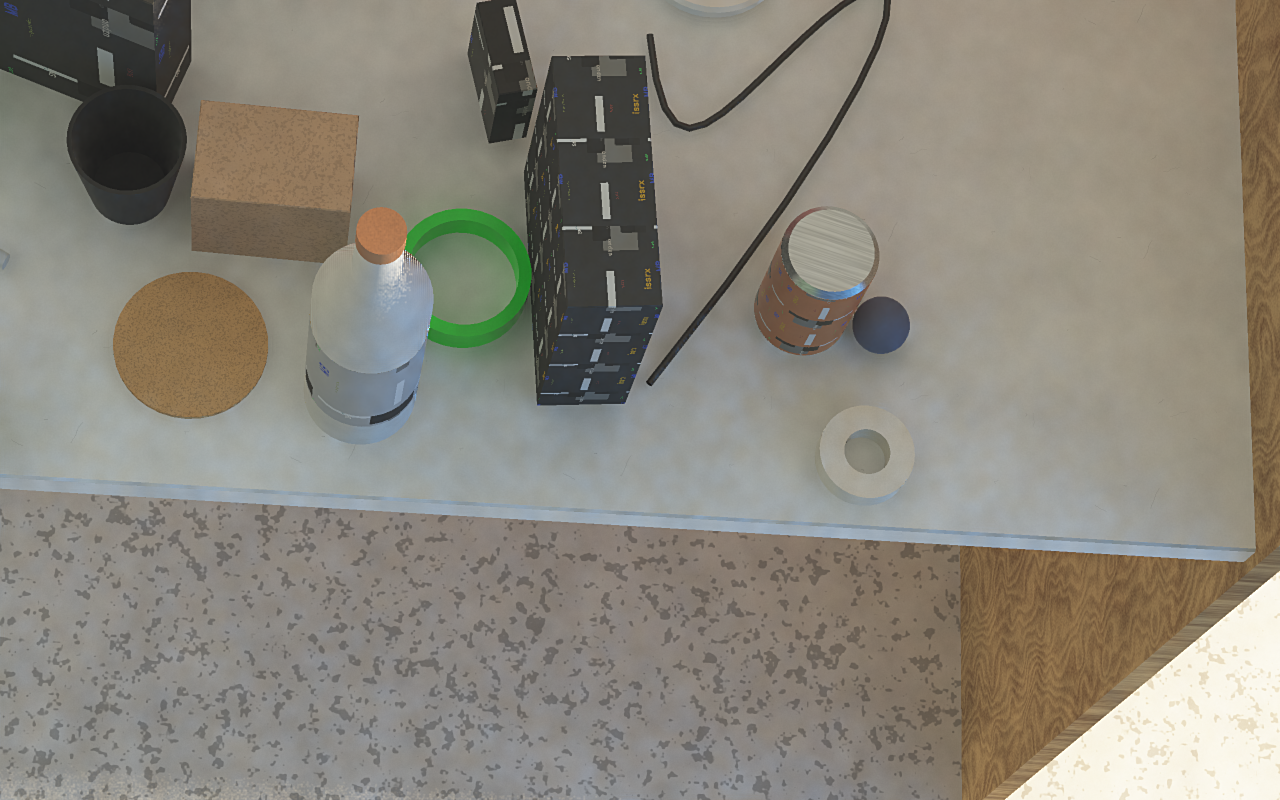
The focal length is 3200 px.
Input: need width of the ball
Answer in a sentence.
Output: The ball is roughly 4 centimeters across.
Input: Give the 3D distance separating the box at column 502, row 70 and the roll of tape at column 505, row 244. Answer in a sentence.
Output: The actual distance between the box at column 502, row 70 and the roll of tape at column 505, row 244 is close to 12 centimeters.
